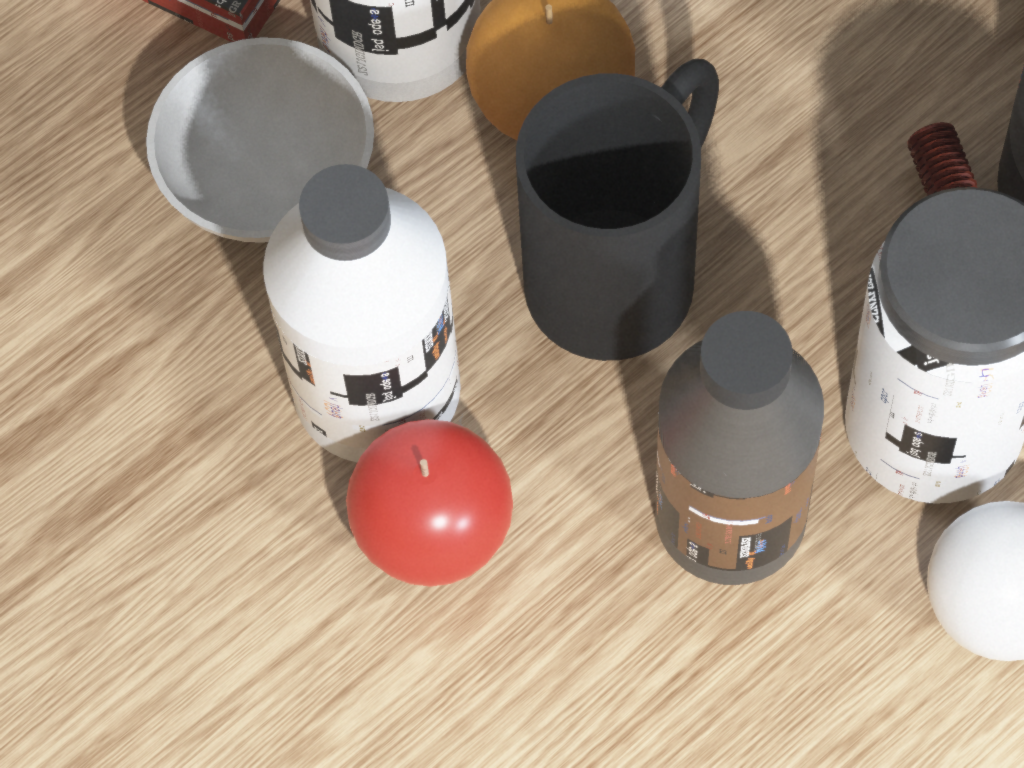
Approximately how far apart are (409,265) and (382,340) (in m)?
0.03

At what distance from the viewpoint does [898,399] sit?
1020 mm

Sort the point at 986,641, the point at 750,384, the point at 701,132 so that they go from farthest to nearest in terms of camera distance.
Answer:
the point at 701,132 > the point at 986,641 > the point at 750,384

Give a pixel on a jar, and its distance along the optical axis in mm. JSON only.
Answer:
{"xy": [943, 349], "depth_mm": 975}

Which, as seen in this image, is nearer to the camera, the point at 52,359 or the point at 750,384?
the point at 750,384

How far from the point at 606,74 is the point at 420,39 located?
0.11 metres

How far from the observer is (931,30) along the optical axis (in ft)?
3.86

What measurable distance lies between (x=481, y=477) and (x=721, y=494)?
0.09m

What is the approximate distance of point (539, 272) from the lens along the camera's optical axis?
1080 mm

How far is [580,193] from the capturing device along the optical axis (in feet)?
3.69

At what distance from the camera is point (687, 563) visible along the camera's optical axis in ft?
3.54

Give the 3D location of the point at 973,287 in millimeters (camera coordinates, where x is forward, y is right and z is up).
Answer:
(979, 154, 32)

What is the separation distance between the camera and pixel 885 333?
994 millimetres

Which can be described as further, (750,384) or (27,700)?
(27,700)

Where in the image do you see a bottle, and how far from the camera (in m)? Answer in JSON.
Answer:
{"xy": [737, 451], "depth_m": 0.983}

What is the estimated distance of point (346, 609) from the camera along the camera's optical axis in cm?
108.3

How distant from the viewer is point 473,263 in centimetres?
114.0

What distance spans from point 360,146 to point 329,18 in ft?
0.17

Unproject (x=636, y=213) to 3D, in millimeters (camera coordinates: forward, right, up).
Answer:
(1141, 48, 66)
